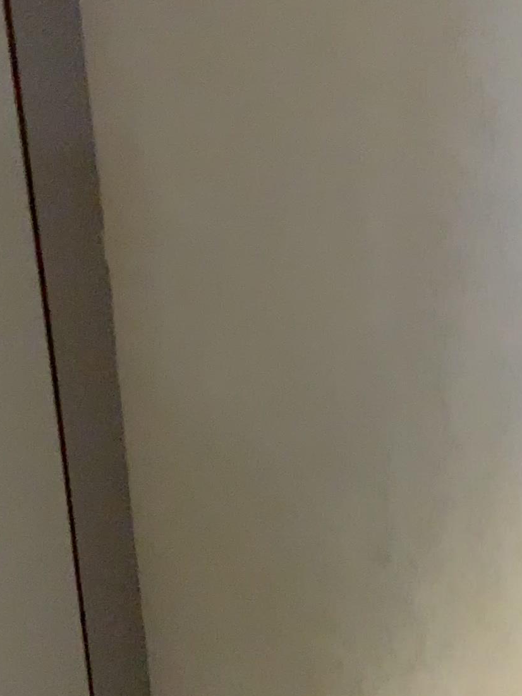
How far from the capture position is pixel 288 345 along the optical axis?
0.52m

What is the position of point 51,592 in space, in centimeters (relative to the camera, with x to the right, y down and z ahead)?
(-16, 19, 79)

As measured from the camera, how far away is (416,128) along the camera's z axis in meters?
0.39

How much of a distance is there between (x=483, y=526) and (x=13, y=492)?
17.2 inches

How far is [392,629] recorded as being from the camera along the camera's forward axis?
1.58ft

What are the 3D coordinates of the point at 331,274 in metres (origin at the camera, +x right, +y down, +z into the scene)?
(0.03, -0.03, 0.46)

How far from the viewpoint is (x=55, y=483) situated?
76 cm

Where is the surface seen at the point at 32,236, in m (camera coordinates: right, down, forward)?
(-0.15, -0.08, 0.70)

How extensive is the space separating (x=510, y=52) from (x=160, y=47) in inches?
11.3

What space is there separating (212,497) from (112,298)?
168 millimetres

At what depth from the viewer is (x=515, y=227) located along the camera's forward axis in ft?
1.14

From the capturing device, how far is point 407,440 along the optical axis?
17.1 inches

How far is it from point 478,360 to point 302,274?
0.42ft

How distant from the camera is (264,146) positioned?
1.62 feet

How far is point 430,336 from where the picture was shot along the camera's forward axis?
403 mm

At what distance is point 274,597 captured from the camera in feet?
1.96
